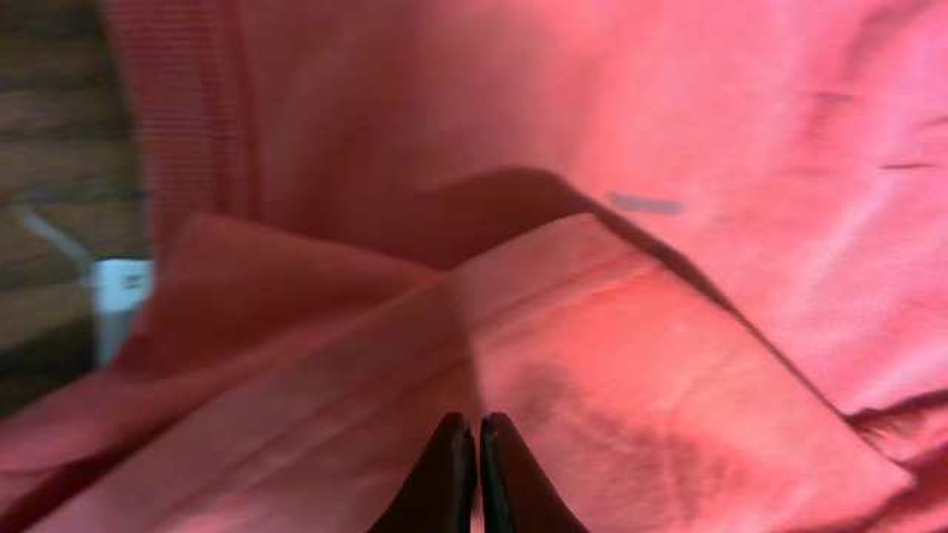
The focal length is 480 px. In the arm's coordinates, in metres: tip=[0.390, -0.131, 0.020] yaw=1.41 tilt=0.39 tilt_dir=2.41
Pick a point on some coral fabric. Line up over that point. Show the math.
Coral fabric: pixel (406, 132)
Going straight down, the gripper lands at: (458, 404)
Offset right in the picture ≈ -0.010 m
Offset up in the picture ≈ 0.062 m
Picture right, in the arm's axes = (cos(yaw), sin(yaw)) = (cos(1.41), sin(1.41)) = (0.160, 0.987)
Picture up, in the arm's axes = (-sin(yaw), cos(yaw)) = (-0.987, 0.160)
Move = offset right × picture right + offset up × picture up = -0.010 × (0.160, 0.987) + 0.062 × (-0.987, 0.160) = (-0.063, 0.000) m
Target = tip + move = (0.390, -0.131) + (-0.063, 0.000) = (0.327, -0.131) m
Length of the move = √((-0.063)² + 0.000²) = 0.063 m
Lined up to begin with (within 0.02 m)? 0.063 ≥ 0.02, so no
